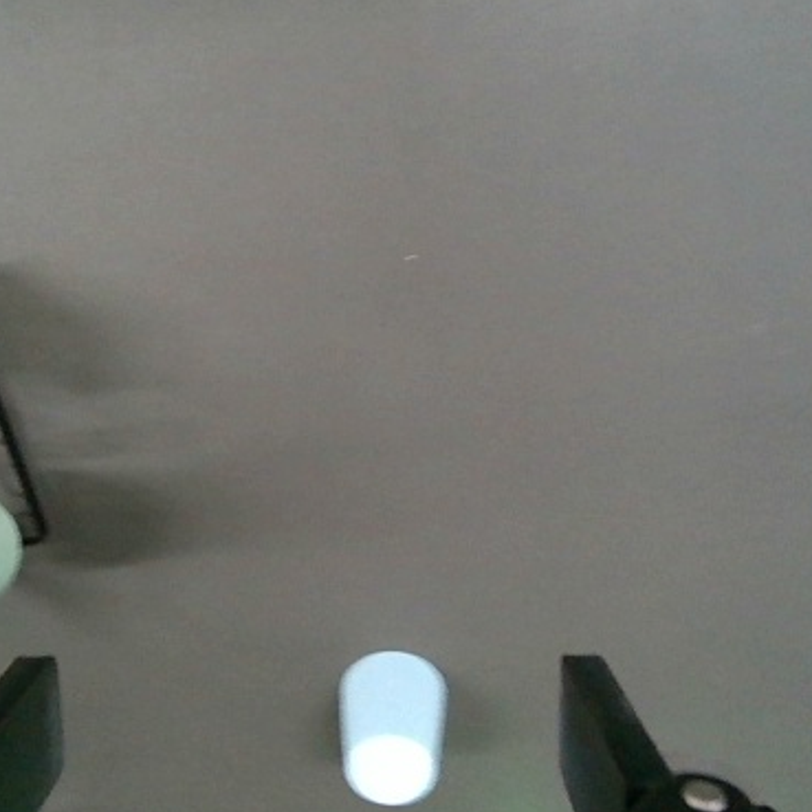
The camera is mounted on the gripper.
Question: The blue cup at x=392, y=727 width? No need to be exact.
Answer: 7 cm

Question: Can you estimate how long the blue cup at x=392, y=727 is? No need to be exact.
Answer: 10 cm

